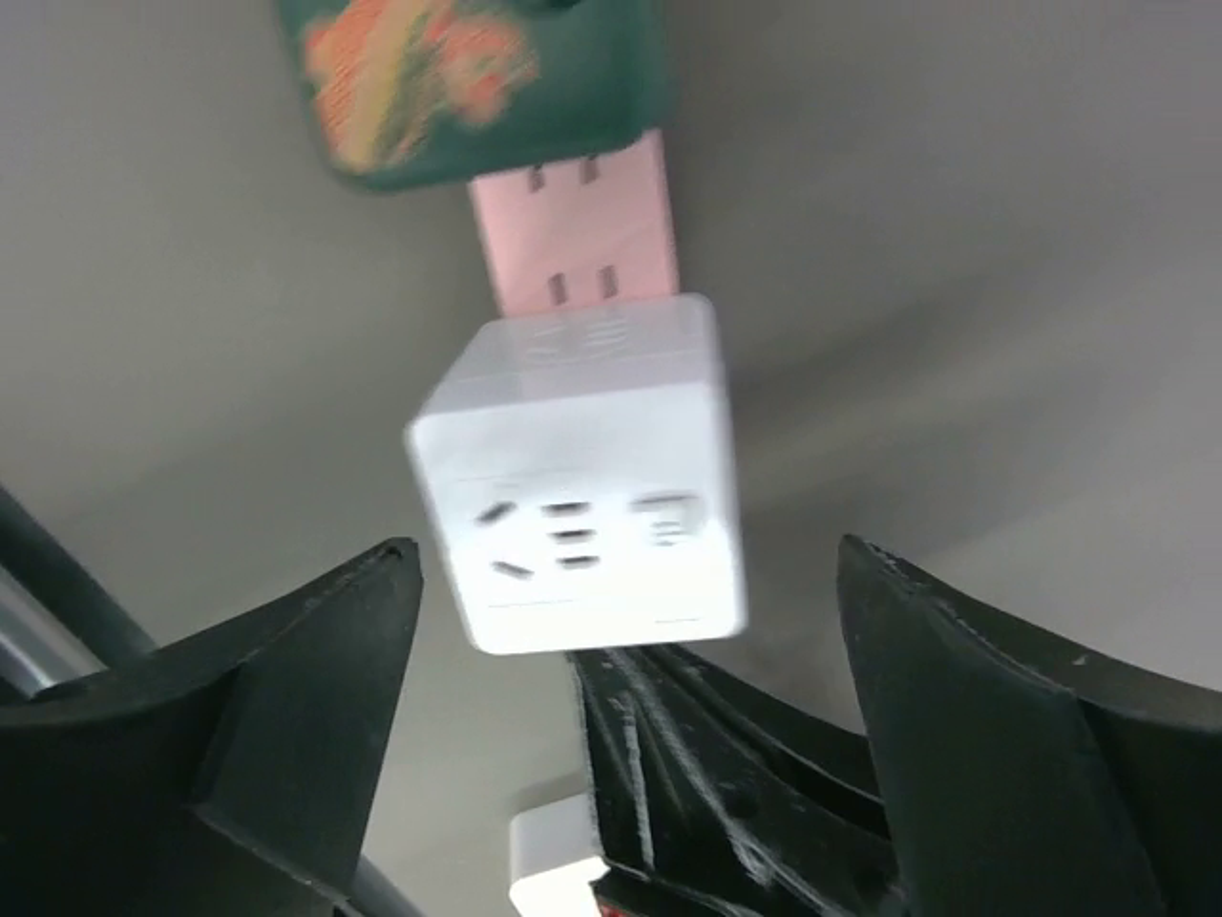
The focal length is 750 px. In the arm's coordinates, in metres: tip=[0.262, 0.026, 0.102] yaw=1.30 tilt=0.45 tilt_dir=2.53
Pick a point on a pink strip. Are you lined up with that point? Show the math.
Pink strip: pixel (575, 234)
Where the gripper would land: (581, 394)
Error right in the image ≈ -0.003 m
Error up in the image ≈ 0.054 m
Image right, in the arm's axes = (cos(yaw), sin(yaw)) = (cos(1.30), sin(1.30)) = (0.267, 0.964)
Image up, in the arm's axes = (-sin(yaw), cos(yaw)) = (-0.964, 0.267)
Move = error right · image right + error up · image up = -0.003 · (0.267, 0.964) + 0.054 · (-0.964, 0.267) = (-0.053, 0.012) m
Goal = tip + move = (0.262, 0.026) + (-0.053, 0.012) = (0.209, 0.038) m
Distance to move = √((-0.053)² + 0.012²) = 0.054 m
Lined up (within 0.02 m)? 0.054 ≥ 0.02, so no
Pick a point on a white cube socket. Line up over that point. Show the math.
White cube socket: pixel (569, 447)
Where the gripper would land: (581, 394)
Error right in the image ≈ -0.010 m
Error up in the image ≈ 0.025 m (measured in the arm's xy plane; from this camera angle, the point appears below the landing spot)
Image right, in the arm's axes = (cos(yaw), sin(yaw)) = (cos(1.30), sin(1.30)) = (0.267, 0.964)
Image up, in the arm's axes = (-sin(yaw), cos(yaw)) = (-0.964, 0.267)
Move = error right · image right + error up · image up = -0.010 · (0.267, 0.964) + 0.025 · (-0.964, 0.267) = (-0.027, -0.003) m
Goal = tip + move = (0.262, 0.026) + (-0.027, -0.003) = (0.235, 0.023) m
Distance to move = √((-0.027)² + (-0.003)²) = 0.027 m
Lined up to begin with (within 0.02 m)? 0.027 ≥ 0.02, so no
